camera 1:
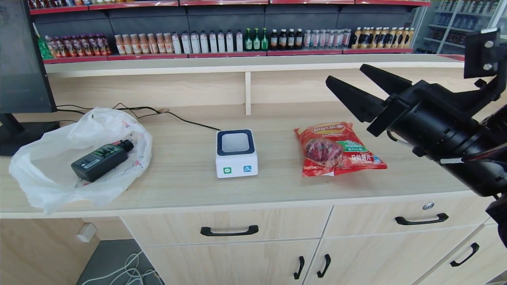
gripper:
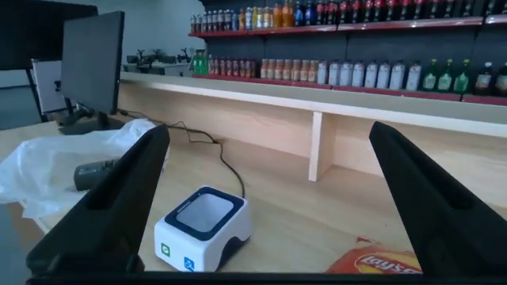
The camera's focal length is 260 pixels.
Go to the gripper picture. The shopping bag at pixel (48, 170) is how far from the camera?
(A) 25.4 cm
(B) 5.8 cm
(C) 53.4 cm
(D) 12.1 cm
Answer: C
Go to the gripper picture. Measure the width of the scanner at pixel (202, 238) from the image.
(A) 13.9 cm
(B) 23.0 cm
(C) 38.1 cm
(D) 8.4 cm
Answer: A
